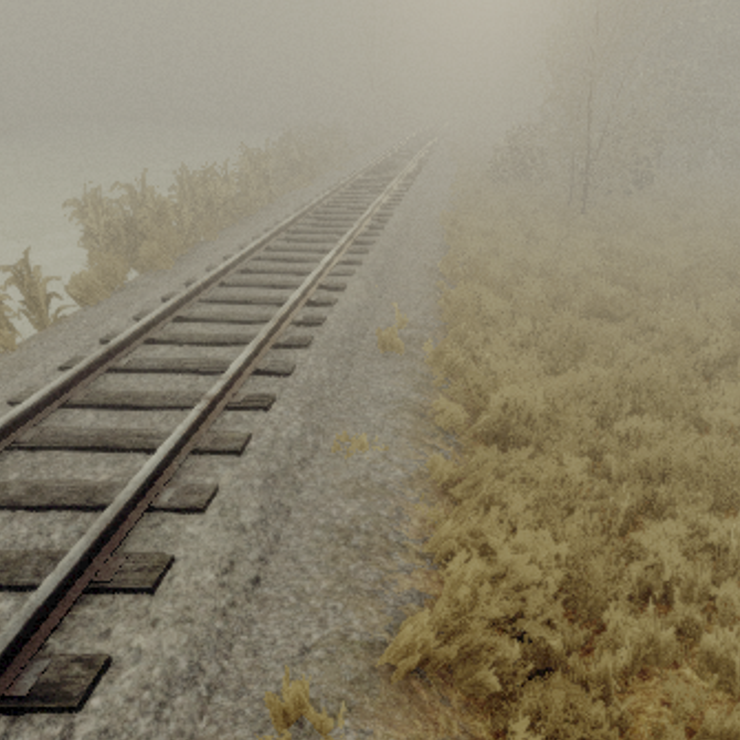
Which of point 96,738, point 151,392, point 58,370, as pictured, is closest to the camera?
point 96,738

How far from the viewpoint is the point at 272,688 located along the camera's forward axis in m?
3.95

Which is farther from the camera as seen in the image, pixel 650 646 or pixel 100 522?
pixel 100 522

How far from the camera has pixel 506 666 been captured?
4.34 metres

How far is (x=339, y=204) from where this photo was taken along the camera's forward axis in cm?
2093

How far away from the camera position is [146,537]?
5293 millimetres

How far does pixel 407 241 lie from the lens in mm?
17003

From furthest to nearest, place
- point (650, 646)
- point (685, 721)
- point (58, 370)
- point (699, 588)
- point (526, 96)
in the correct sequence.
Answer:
point (526, 96), point (58, 370), point (699, 588), point (650, 646), point (685, 721)

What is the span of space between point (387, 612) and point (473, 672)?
2.36ft

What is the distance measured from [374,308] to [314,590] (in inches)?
285

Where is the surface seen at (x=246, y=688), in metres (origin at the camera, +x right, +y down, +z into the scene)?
(-0.70, 1.82, 3.98)

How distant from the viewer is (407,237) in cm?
1753

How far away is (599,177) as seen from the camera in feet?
72.1

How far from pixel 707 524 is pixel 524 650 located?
7.42ft

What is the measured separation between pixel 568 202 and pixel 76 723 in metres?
23.1

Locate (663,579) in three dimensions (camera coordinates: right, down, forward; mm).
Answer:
(2271, 1606, 5008)

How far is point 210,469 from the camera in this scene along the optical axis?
6.28 metres

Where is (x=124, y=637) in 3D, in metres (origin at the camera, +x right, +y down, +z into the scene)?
(-1.41, 1.58, 4.25)

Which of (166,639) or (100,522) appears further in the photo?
(100,522)

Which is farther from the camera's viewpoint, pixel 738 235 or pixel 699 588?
pixel 738 235
